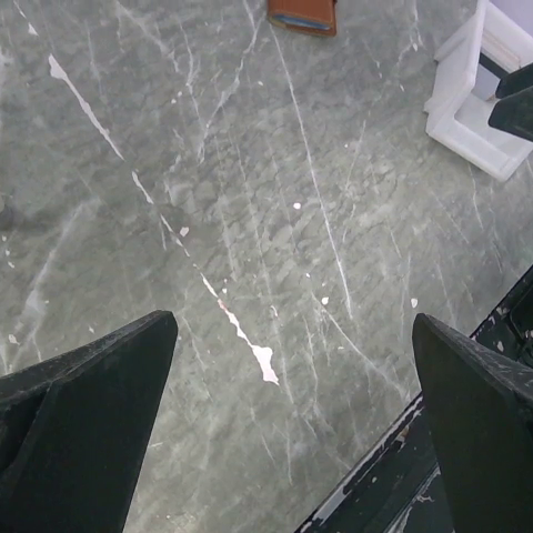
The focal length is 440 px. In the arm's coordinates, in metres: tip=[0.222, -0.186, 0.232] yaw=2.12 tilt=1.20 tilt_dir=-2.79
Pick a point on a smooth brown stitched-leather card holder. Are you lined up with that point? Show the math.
Smooth brown stitched-leather card holder: at (312, 17)
Spot straight below the gripper: (186, 364)
Offset right in the picture: about 0.095 m
Offset up in the picture: about 0.362 m
Picture right, in the arm's axes = (cos(yaw), sin(yaw)) = (cos(2.12), sin(2.12)) = (-0.522, 0.853)
Picture up, in the arm's axes = (-sin(yaw), cos(yaw)) = (-0.853, -0.522)
Move = offset right * picture right + offset up * picture up = 0.095 * (-0.522, 0.853) + 0.362 * (-0.853, -0.522) = (-0.358, -0.108) m
New position = tip + move = (0.222, -0.186) + (-0.358, -0.108) = (-0.136, -0.294) m
Length of the move = sqrt((-0.358)^2 + (-0.108)^2) = 0.374 m
Lined up (within 0.02 m)? 0.374 >= 0.02, so no
